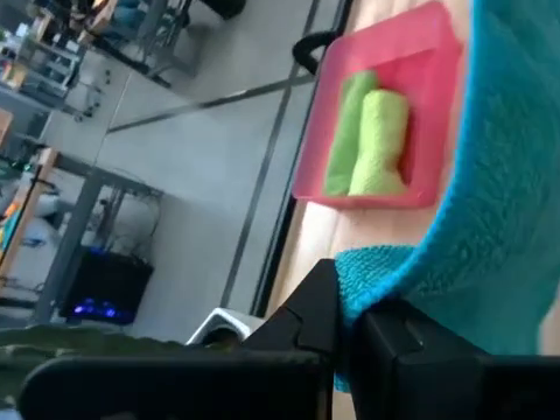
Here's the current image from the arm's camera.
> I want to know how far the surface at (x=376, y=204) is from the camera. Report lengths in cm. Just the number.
43.8
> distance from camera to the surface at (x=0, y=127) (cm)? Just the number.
379.4
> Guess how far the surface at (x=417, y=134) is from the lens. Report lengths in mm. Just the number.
449
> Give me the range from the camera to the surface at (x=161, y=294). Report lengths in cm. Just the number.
282.5
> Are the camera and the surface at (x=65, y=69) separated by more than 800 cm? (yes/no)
no
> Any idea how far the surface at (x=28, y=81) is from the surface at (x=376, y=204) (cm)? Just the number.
456.1
